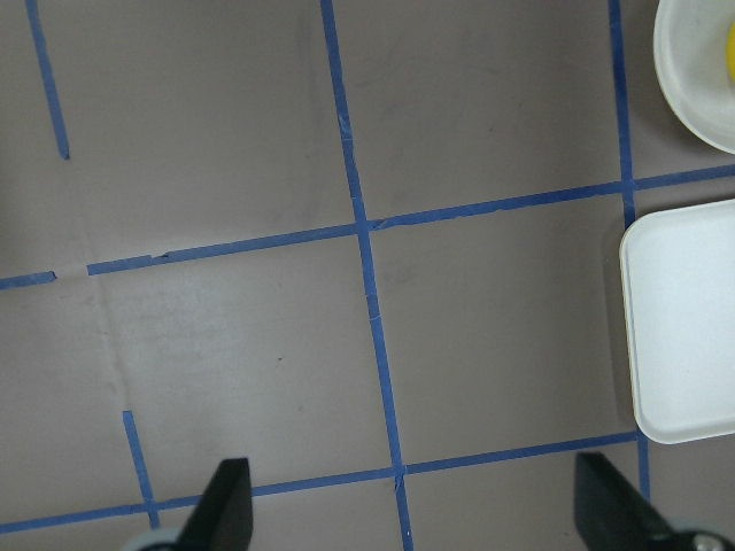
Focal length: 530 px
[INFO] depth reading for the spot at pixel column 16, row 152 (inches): 18
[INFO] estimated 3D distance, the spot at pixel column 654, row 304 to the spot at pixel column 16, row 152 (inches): 23
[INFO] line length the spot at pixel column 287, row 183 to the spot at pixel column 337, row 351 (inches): 6
